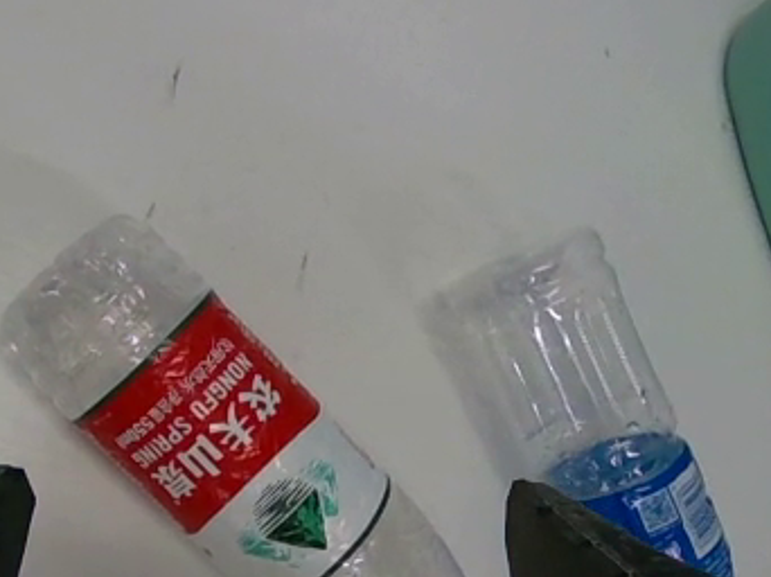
Would an arrow drawn from the gripper pointing toward the blue-labelled bottle located at (x=555, y=375) aim to the left or right?
right
Turning the picture 90 degrees anticlockwise into portrait, which half would hold the blue-labelled bottle located at (x=555, y=375), the bottom or top?
top
